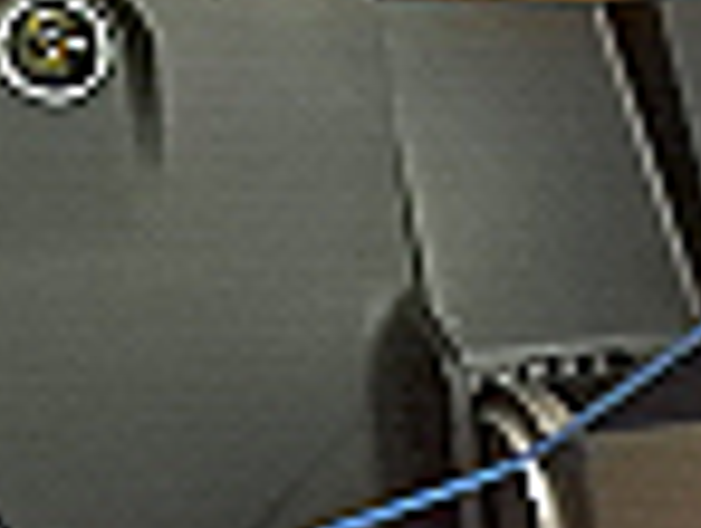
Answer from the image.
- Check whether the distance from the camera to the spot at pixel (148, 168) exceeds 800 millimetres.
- No
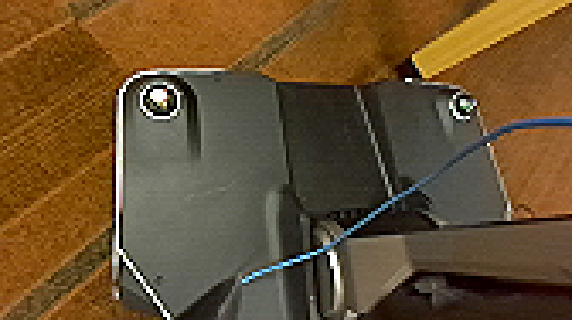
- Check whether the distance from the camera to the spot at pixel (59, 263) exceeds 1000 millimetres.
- No
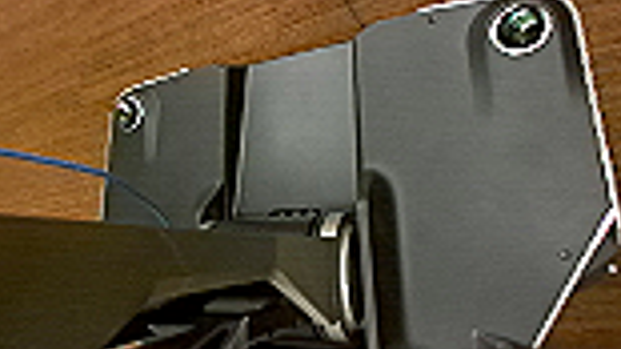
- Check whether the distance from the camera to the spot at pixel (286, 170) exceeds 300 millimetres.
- Yes
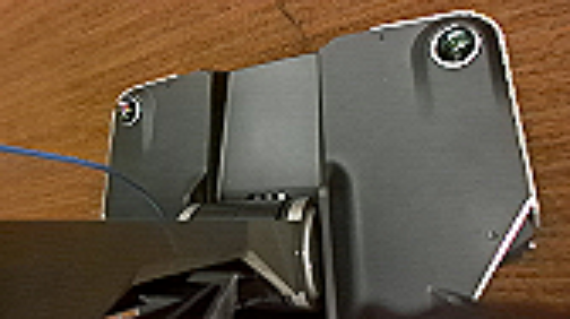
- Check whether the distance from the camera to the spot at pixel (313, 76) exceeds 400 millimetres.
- Yes
